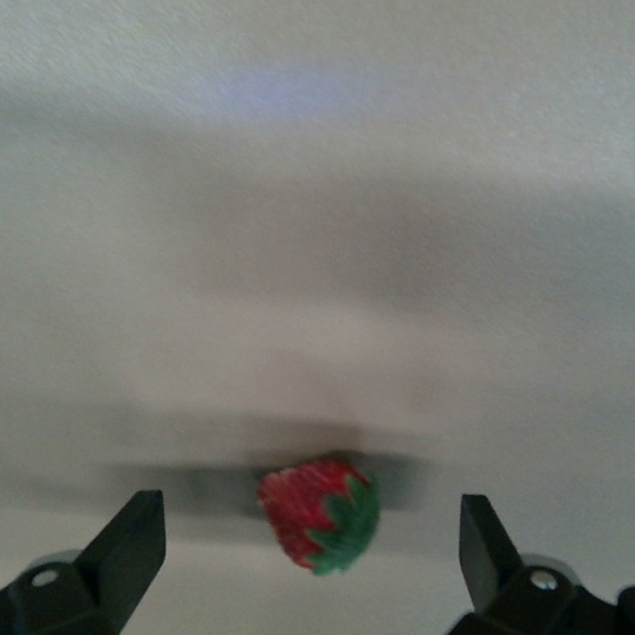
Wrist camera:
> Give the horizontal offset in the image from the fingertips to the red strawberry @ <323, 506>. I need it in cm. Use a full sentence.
Lining my fingers up with the red strawberry @ <323, 506> takes a sideways move of 0.3 cm right.
